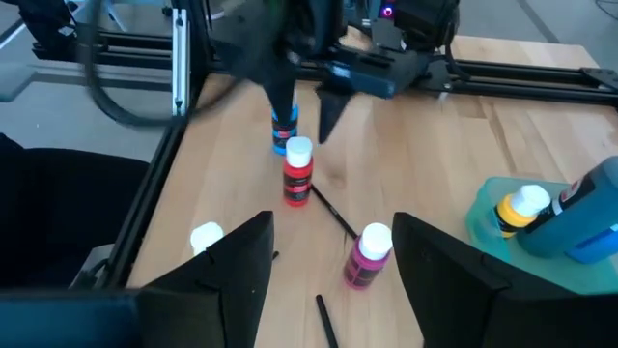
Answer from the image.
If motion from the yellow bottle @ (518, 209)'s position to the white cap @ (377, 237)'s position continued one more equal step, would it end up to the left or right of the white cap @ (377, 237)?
Left.
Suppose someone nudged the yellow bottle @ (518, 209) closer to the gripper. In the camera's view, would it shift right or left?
Left.
